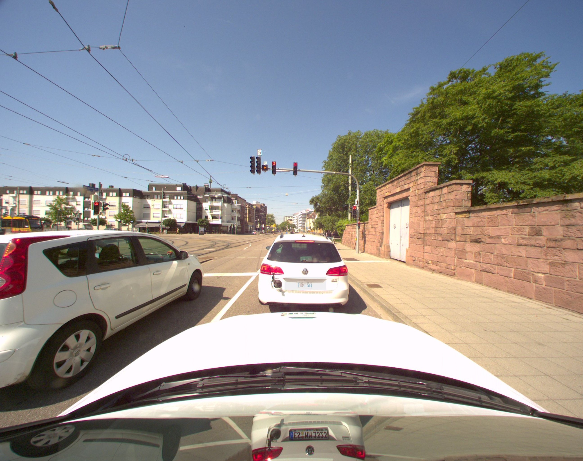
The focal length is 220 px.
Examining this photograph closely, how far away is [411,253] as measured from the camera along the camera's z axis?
8.70 m

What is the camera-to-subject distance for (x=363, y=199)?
71.3 ft

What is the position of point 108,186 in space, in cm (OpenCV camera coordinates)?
(-5709, -1289, 6660)

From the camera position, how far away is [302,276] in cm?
367

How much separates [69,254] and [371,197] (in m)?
21.2

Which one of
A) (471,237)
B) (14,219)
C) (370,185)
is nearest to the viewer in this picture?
(471,237)

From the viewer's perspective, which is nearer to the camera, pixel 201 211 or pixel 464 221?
pixel 464 221

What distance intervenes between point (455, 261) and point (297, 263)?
5.37 meters

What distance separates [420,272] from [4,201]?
339 ft

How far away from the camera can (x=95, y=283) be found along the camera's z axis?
2.47m

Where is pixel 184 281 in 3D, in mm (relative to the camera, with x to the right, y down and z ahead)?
(-2188, 1009, 4285)

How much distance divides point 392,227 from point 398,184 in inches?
91.1

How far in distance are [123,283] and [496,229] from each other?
729cm

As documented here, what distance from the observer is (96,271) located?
2.53 meters

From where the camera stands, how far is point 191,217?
224ft

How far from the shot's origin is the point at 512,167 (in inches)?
515

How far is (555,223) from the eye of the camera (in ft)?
12.9

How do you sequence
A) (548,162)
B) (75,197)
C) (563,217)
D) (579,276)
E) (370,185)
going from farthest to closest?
1. (75,197)
2. (370,185)
3. (548,162)
4. (563,217)
5. (579,276)

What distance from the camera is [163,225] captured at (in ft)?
205

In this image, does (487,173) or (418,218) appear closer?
(418,218)

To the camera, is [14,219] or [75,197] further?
[75,197]

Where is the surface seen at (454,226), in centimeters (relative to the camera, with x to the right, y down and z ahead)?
(467, -8, 642)

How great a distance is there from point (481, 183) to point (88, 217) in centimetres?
8533
